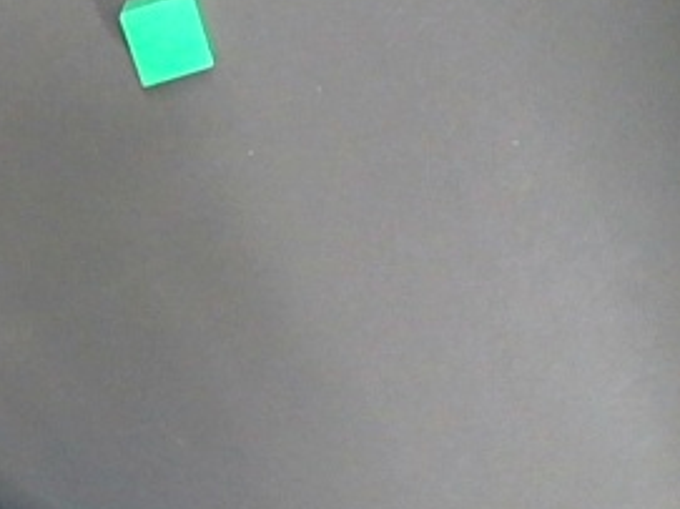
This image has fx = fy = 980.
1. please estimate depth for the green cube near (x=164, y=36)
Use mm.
The camera is 455 mm from the green cube near (x=164, y=36).
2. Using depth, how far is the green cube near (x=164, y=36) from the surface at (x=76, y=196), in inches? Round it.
I'd say 4 in.
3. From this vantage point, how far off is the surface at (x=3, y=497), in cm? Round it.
Maybe 57 cm.
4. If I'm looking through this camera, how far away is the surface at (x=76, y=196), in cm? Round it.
Close to 50 cm.
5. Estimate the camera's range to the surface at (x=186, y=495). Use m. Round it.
Maybe 0.59 m.
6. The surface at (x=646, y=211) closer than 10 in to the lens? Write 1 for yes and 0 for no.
0
